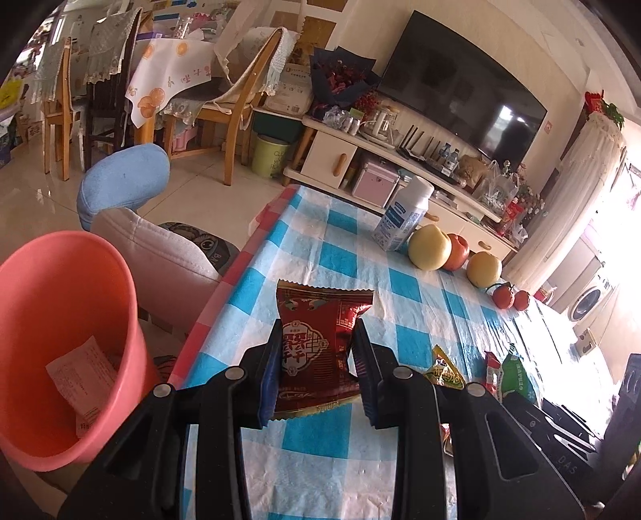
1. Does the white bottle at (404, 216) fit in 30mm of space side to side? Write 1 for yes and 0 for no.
0
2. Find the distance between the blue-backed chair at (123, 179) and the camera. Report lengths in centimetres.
34.1cm, roughly.
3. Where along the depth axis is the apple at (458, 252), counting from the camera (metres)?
0.423m.
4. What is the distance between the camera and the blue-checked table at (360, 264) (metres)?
The camera is 0.361m from the blue-checked table at (360, 264).
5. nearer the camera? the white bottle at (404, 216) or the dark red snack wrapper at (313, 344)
The dark red snack wrapper, by the look of it.
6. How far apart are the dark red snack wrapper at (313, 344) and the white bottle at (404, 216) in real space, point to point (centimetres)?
About 31.7cm.
